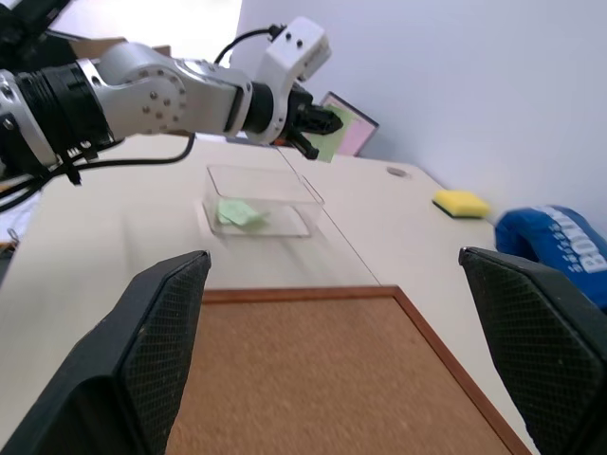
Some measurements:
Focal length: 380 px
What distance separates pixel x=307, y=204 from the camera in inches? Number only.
20.1
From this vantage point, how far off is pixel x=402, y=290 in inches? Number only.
17.2
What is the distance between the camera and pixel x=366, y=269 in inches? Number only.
18.7
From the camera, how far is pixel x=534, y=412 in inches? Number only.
2.8
